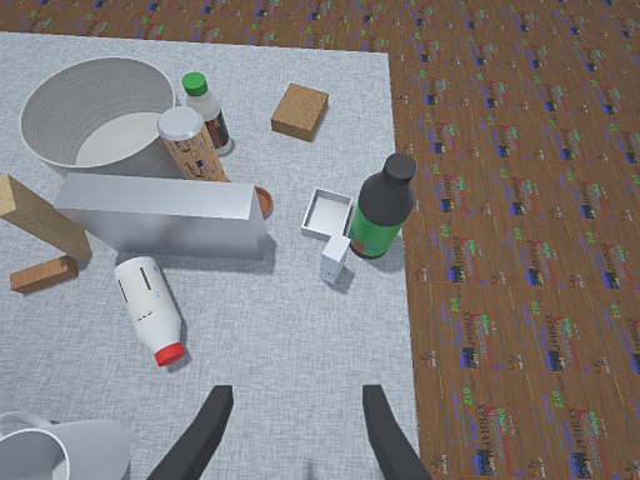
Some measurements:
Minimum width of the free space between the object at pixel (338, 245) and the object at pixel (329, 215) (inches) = 0.9
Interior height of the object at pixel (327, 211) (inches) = 0.8
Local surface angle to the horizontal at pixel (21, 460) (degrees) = 89
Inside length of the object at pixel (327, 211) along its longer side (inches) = 2.5
